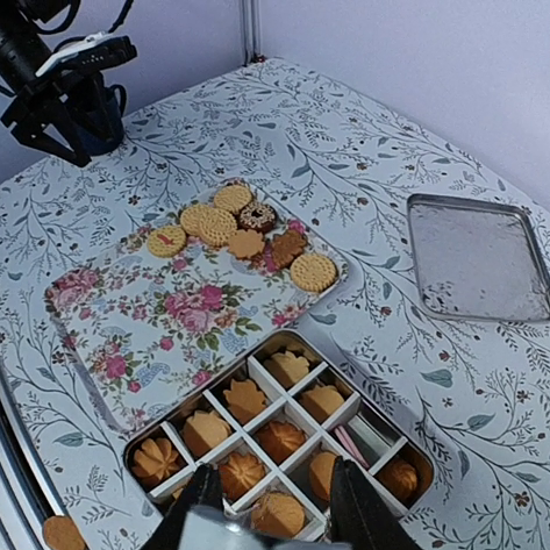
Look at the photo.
(1) If the round golden cookie at (312, 272) were slid left in the camera's view with the gripper held still, would the two get closer?
Solution: yes
(2) The floral tray at (147, 322) would end up on which side, right or left, if the picture were turned through 180°?
Solution: right
